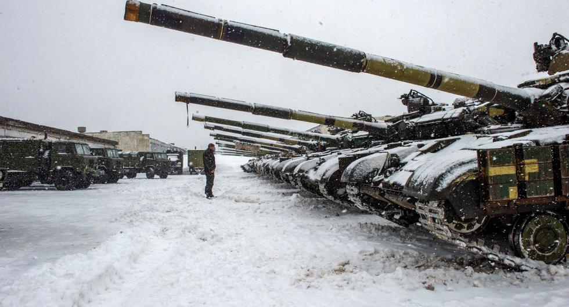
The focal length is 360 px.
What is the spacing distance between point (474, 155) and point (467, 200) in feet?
1.39

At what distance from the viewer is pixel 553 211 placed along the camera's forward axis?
10.8ft

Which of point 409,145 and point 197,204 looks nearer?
point 409,145

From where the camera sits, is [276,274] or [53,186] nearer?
[276,274]

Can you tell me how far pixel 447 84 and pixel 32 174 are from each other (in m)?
12.7

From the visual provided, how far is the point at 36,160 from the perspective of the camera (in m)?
11.7

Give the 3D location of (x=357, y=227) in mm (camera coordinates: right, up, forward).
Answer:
(1081, -1081, 5371)

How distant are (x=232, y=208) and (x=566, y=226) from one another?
17.8ft

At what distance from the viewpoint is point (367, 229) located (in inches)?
202

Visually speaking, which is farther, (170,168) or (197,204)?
(170,168)

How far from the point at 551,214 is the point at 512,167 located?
63 centimetres

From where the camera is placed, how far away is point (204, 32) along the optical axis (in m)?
3.03

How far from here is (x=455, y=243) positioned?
10.6ft

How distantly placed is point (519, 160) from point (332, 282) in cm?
186

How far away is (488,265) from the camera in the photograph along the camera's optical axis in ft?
11.1

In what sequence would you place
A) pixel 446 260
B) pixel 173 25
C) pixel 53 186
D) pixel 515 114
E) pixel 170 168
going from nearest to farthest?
pixel 173 25 → pixel 446 260 → pixel 515 114 → pixel 53 186 → pixel 170 168

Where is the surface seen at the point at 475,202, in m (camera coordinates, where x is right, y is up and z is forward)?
(1.58, -0.40, 3.03)

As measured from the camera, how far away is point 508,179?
3.01 metres

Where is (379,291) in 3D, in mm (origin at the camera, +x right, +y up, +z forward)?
(729, -1059, 2803)

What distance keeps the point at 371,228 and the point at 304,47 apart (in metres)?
3.01

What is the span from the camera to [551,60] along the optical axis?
530cm

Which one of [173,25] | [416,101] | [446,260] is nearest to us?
[173,25]

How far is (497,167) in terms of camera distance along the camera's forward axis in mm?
2980
